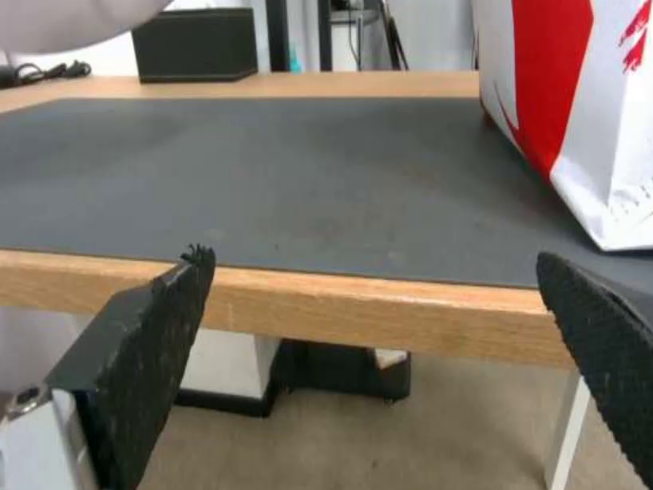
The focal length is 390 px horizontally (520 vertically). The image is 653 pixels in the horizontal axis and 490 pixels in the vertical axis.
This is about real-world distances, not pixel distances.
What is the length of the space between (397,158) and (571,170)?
15.9cm

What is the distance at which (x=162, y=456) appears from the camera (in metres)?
1.122

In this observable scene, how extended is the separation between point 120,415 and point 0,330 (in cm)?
158.3

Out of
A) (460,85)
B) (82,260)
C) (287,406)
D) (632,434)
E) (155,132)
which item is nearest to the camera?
(632,434)

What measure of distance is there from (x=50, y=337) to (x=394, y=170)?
4.434ft

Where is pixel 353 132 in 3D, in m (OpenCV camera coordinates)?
(0.030, -0.092, 0.420)

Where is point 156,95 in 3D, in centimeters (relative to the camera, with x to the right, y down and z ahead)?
(-28.3, -18.8, 66.9)

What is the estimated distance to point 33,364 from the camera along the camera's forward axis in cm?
132.0

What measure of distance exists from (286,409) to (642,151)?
1140 mm

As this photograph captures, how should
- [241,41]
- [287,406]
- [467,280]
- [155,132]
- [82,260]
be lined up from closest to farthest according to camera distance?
[467,280] → [82,260] → [155,132] → [241,41] → [287,406]

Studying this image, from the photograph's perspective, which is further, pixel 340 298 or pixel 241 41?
pixel 241 41

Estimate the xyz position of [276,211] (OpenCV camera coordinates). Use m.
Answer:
(-0.035, -0.018, 0.278)

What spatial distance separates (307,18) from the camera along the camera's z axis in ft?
4.870

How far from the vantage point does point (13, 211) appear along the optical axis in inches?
12.34

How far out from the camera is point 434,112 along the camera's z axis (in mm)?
472

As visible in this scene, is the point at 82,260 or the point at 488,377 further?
the point at 488,377

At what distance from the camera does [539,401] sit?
1145 millimetres

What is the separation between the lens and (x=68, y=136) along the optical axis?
481 mm

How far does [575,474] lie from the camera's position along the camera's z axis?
3.160 ft

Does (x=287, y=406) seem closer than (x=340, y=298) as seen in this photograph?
No

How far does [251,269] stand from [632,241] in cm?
20.8

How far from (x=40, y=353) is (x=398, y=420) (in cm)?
116.5

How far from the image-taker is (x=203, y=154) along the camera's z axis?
0.391 metres
